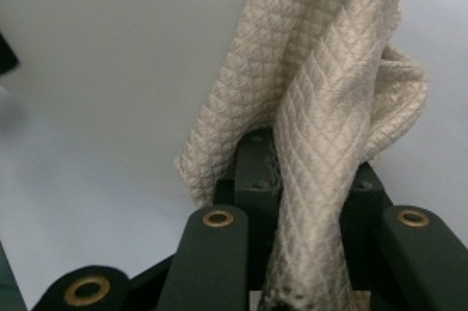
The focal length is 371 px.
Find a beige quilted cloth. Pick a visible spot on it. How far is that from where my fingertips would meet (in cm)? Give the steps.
Where the fingertips would meet: at (292, 162), depth: about 11.2 cm
Beige quilted cloth: at (320, 108), depth: about 8.1 cm
Forward = object depth - fingertip depth = 8.1 - 11.2 = -3.1 cm
Right of the fingertips: about 0.4 cm
Down from the fingertips: about -1.4 cm
Straight-line distance = sqrt(forward^2 + right^2 + down^2) = sqrt((-3.1)^2 + 0.4^2 + (-1.4)^2) = 3.4 cm
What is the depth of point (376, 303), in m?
0.073
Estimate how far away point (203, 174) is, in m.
0.096
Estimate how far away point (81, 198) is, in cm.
16.4
